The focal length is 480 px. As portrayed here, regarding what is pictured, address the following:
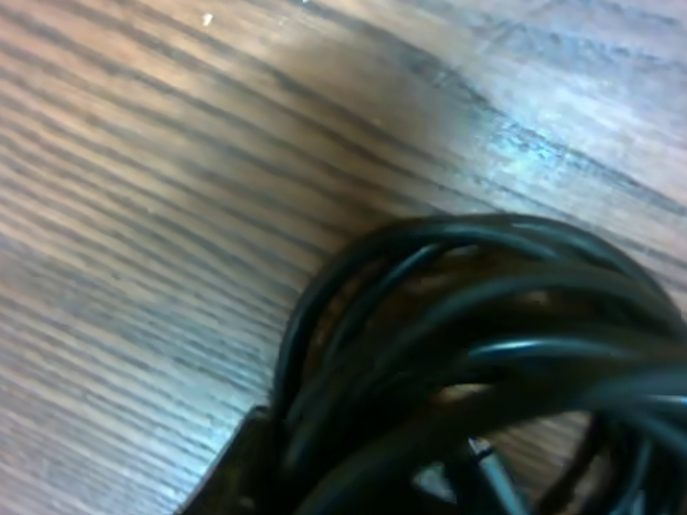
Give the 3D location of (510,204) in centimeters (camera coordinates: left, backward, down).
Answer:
(-3.1, -9.2, -1.0)

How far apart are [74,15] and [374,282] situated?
80 mm

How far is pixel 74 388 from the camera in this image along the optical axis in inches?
4.16

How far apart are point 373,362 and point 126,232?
5.8 cm

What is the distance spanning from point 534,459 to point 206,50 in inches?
4.14

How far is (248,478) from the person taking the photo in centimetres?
6.4

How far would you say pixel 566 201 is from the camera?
0.091m

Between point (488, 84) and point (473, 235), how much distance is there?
0.028 metres

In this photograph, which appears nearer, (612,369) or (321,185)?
(612,369)

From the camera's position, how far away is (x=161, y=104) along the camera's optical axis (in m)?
0.094

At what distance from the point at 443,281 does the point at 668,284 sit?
0.136ft

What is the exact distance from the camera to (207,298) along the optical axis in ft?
0.327

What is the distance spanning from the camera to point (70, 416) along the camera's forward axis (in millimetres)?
107

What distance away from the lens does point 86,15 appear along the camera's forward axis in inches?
3.63

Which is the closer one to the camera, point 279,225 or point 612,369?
point 612,369

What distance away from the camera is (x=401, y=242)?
91 mm

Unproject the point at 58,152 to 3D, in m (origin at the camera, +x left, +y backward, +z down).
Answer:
(0.060, -0.097, -0.022)

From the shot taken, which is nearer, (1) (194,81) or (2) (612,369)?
(2) (612,369)

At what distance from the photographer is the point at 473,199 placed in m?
0.092

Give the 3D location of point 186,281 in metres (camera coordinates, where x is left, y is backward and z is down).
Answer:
(0.033, -0.099, 0.005)
